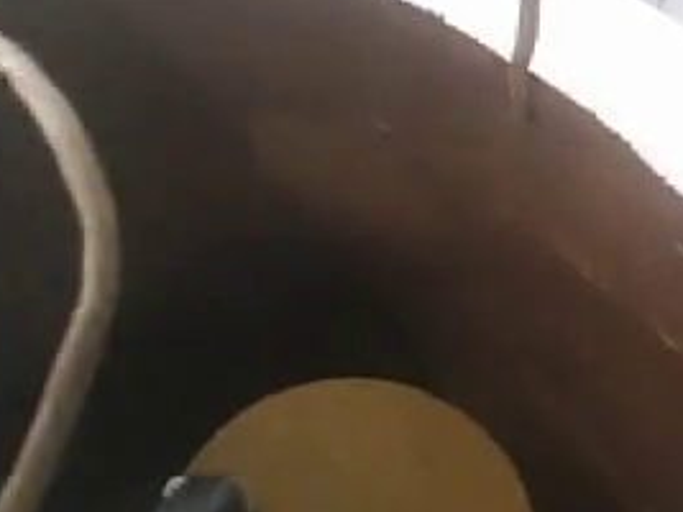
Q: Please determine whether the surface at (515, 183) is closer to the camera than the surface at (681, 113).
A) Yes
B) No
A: A
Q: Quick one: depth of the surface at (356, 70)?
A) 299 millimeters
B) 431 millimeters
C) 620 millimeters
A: A
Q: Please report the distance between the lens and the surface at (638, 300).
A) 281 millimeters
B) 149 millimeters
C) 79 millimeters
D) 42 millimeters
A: A
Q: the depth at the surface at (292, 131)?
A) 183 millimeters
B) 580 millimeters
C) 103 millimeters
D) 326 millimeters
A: D
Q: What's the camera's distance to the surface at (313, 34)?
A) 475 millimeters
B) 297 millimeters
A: B
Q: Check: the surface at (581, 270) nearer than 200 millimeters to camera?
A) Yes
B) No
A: B
